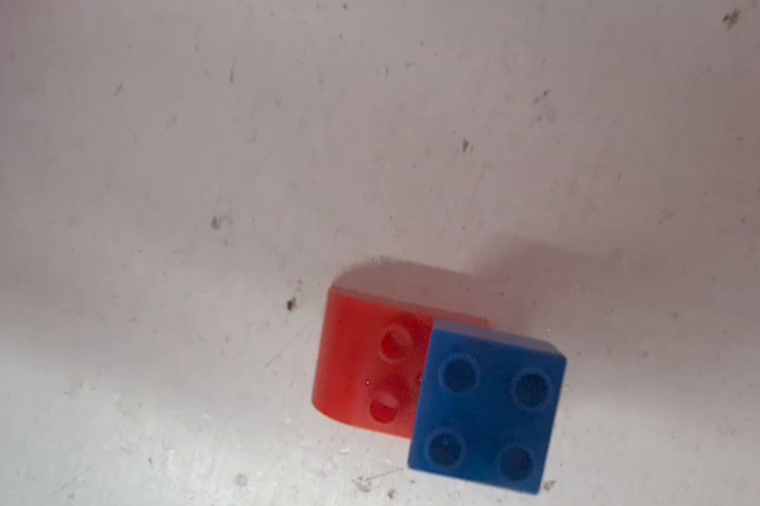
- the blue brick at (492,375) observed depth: 139 millimetres
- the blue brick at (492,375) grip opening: 31 millimetres
